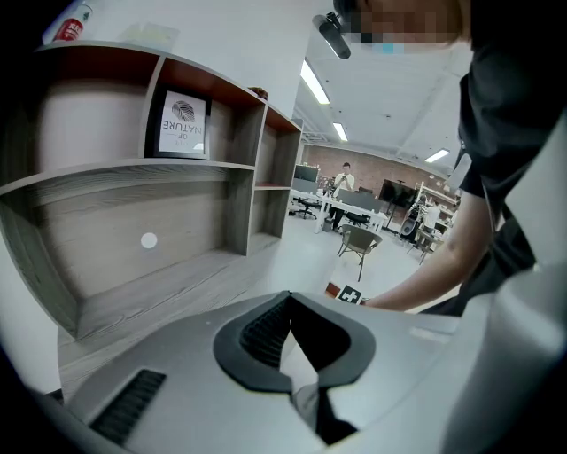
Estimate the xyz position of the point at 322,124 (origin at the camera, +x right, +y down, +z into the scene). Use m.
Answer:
(1.076, -3.033, 3.304)

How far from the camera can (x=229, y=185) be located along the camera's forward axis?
1.582 feet

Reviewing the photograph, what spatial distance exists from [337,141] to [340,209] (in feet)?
8.681

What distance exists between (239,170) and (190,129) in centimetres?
20.7

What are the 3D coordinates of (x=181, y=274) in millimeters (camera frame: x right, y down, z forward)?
(-346, 156, 364)

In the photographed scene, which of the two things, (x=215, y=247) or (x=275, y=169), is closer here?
(x=215, y=247)

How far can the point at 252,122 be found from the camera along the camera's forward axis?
367 mm

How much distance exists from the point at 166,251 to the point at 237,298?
291 mm

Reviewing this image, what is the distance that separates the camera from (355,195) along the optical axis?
2277mm

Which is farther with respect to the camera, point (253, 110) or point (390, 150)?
point (390, 150)

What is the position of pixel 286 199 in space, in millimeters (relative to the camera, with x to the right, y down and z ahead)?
(6, -144, 672)

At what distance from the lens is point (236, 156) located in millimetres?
435

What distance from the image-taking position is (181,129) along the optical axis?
25.0 cm

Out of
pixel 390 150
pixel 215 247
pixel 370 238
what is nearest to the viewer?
pixel 215 247

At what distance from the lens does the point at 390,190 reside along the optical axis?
366.5 cm

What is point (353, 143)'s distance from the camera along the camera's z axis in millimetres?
3729

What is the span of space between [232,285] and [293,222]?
2.903 m

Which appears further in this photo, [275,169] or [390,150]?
[390,150]

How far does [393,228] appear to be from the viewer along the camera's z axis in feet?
12.756

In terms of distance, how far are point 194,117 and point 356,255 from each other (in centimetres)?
268.6

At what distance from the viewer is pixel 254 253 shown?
0.570 metres

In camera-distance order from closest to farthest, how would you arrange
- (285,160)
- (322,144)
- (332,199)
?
1. (285,160)
2. (332,199)
3. (322,144)

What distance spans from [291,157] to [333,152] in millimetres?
4500
